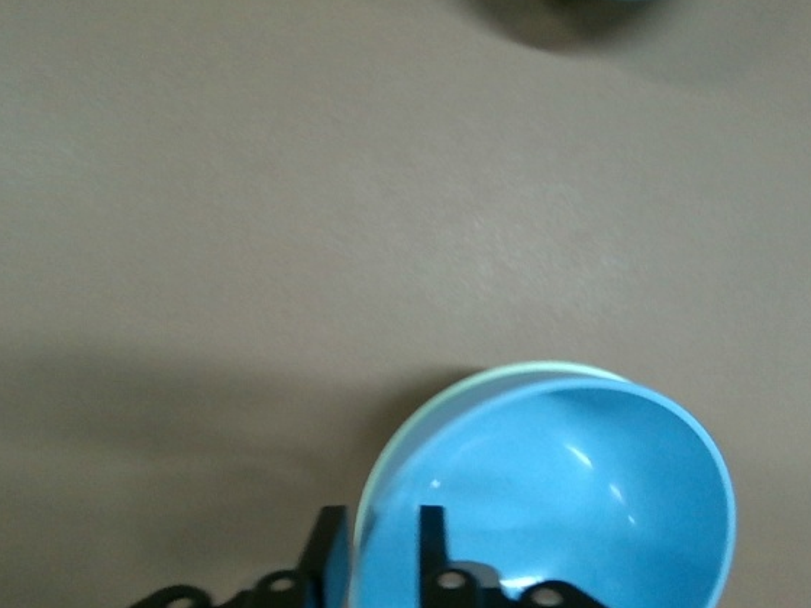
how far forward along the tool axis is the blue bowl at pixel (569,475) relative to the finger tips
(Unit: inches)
2.3 in

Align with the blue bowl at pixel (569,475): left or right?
right

